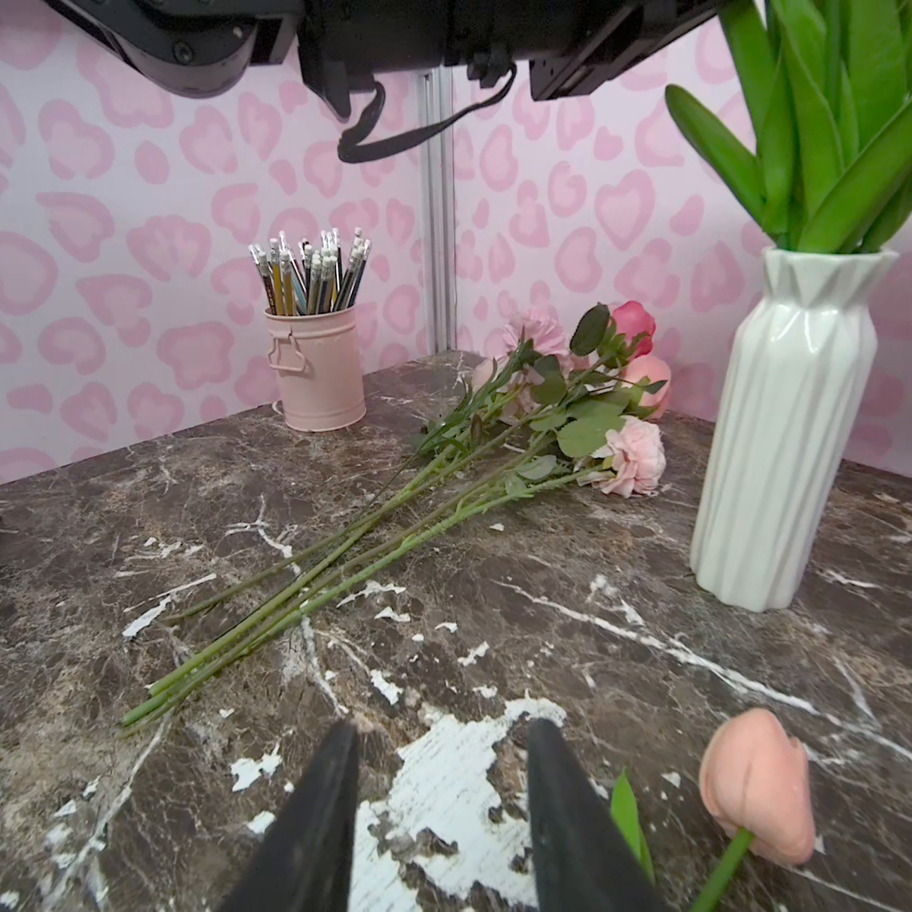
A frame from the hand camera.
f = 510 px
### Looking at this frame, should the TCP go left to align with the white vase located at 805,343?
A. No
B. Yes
A.

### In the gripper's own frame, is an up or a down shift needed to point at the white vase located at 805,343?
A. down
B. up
B.

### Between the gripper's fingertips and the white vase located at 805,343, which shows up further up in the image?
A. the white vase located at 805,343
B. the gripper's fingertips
A.

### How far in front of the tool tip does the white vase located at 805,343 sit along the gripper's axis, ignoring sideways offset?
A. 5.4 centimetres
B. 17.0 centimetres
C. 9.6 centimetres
B.

